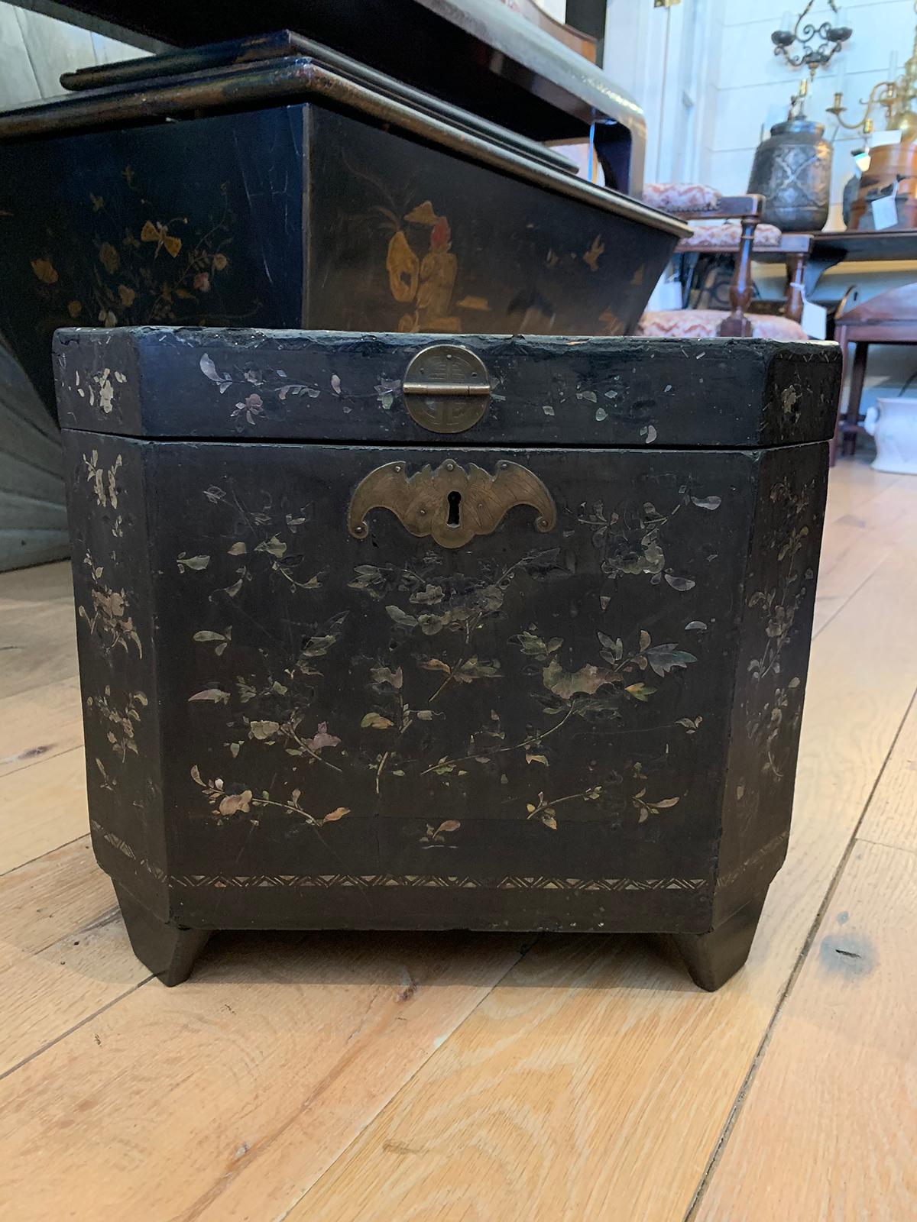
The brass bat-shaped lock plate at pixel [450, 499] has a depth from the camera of 71 centimeters.
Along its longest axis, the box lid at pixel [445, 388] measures 39 centimeters.
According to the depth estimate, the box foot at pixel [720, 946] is 79 centimeters from the camera.
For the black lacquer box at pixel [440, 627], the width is 39 centimeters.
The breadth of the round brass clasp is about 4 centimeters.
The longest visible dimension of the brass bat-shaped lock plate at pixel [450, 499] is 10 centimeters.
